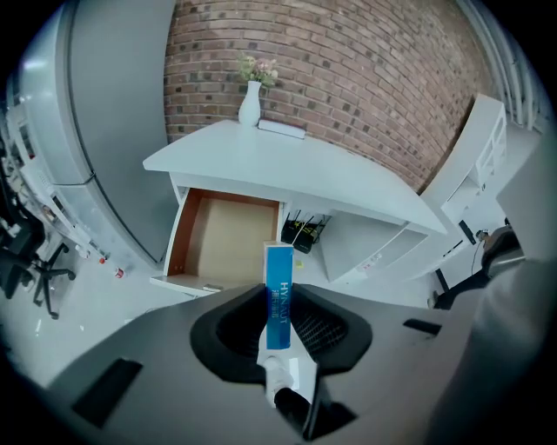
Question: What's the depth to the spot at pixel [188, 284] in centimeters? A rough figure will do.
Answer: 27

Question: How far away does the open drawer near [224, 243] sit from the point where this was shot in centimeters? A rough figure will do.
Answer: 44

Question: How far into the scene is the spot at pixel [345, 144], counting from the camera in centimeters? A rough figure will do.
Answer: 75

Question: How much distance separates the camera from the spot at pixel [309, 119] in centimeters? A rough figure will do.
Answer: 65

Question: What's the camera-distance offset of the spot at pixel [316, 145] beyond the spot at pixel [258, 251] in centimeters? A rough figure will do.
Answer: 13

